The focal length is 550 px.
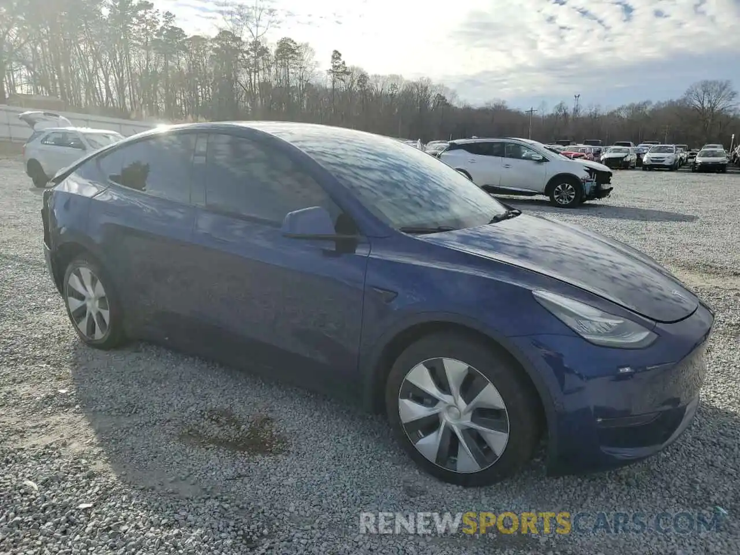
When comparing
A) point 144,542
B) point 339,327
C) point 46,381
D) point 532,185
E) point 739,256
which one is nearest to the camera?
point 144,542

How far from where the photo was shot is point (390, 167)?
10.9ft

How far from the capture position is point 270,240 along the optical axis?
2951 millimetres

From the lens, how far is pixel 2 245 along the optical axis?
7301 mm

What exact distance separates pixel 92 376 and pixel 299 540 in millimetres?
2095

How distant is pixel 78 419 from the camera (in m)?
3.05

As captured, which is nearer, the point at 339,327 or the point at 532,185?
the point at 339,327

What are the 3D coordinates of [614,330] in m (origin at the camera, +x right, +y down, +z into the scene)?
(1.01, 0.22, 2.26)

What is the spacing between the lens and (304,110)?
234 feet

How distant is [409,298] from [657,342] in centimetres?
106

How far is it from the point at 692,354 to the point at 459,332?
1025 mm

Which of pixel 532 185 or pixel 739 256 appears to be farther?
pixel 532 185

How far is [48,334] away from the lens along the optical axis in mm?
4242

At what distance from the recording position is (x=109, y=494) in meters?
2.41

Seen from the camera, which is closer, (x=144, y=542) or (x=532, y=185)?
(x=144, y=542)

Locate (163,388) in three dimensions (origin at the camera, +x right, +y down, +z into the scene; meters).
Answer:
(-1.29, 0.69, 3.43)

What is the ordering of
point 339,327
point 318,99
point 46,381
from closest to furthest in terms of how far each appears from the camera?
point 339,327 < point 46,381 < point 318,99

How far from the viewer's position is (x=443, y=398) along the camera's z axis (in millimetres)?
2471

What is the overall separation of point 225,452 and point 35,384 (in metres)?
1.54

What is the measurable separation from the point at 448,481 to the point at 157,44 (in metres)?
65.6

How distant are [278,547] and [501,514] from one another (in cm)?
96

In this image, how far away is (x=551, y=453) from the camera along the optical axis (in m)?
2.29

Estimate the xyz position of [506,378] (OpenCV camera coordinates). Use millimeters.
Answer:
(571, 426, 2301)
